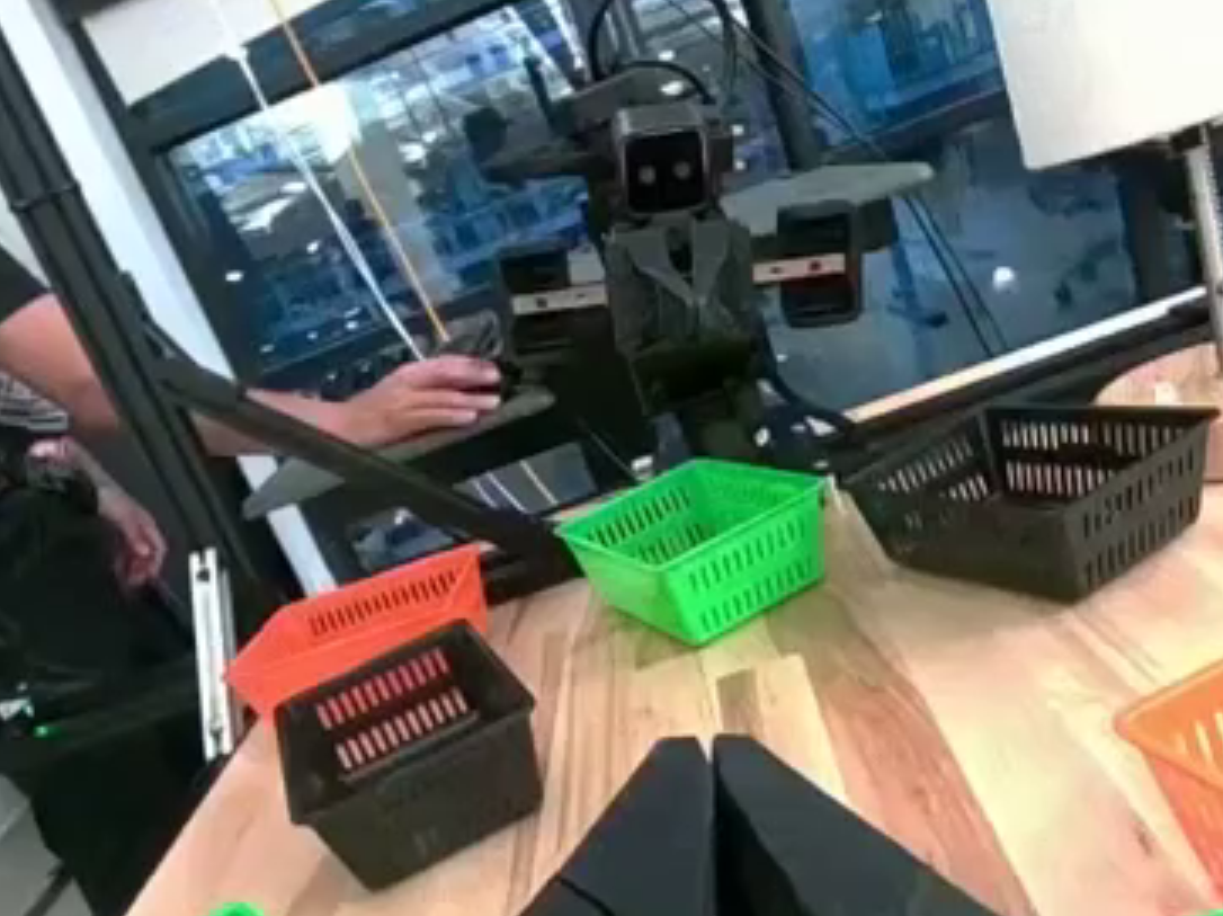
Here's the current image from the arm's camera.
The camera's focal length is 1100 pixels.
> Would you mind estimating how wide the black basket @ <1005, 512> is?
15.9 cm.
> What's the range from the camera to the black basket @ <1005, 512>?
50.2 cm.
